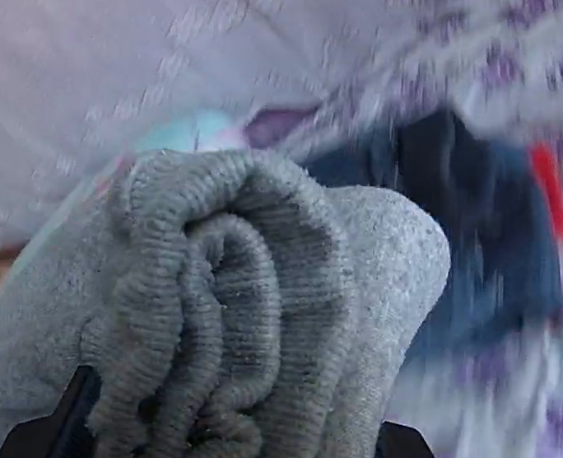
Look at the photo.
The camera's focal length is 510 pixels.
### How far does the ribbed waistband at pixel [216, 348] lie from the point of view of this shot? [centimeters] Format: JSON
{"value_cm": 9.2}

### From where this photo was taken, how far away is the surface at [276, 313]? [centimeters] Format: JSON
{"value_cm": 9.8}

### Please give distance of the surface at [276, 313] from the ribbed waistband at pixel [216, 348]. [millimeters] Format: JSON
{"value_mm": 14}

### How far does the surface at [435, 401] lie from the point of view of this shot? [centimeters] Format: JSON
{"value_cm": 28.7}

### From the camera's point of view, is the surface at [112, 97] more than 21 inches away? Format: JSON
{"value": true}

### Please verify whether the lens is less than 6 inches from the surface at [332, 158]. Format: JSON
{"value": false}

